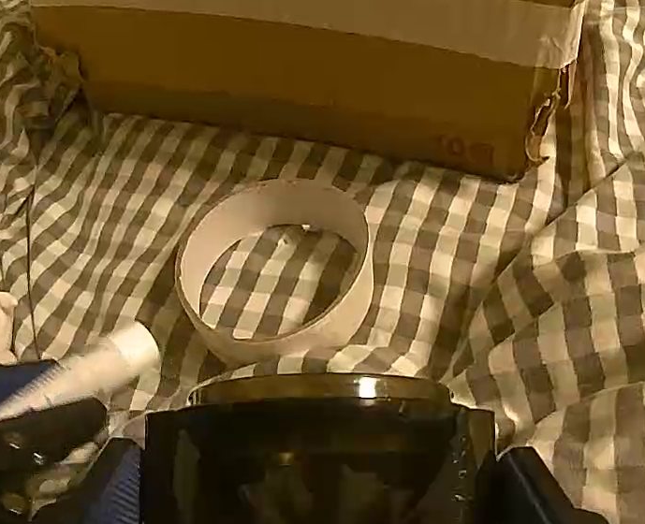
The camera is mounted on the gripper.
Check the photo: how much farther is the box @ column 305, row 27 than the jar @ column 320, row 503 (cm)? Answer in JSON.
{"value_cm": 14.0}
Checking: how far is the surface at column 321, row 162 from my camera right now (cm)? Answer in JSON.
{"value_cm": 30.0}
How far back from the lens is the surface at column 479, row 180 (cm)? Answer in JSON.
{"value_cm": 28.2}
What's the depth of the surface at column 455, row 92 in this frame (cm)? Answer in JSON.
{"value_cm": 24.0}
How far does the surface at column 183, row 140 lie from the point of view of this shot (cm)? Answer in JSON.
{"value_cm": 31.7}
